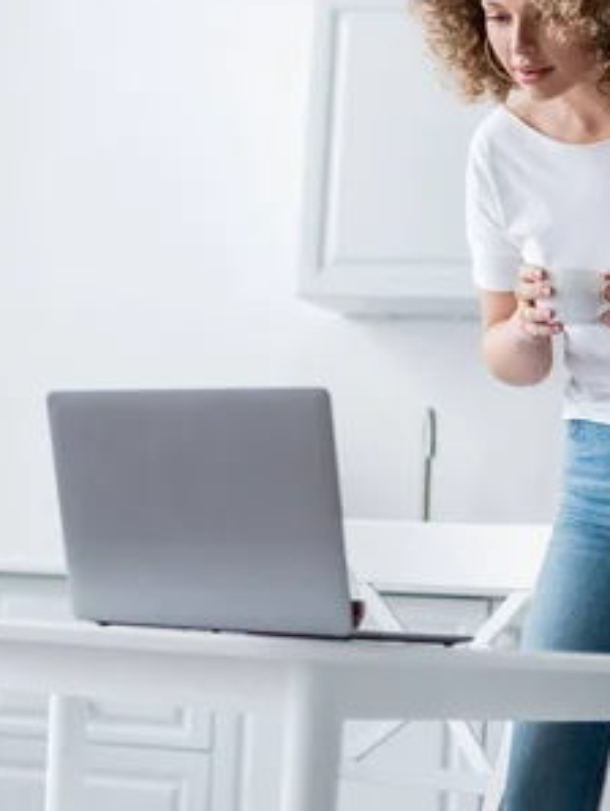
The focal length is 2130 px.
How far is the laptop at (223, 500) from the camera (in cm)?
158.1
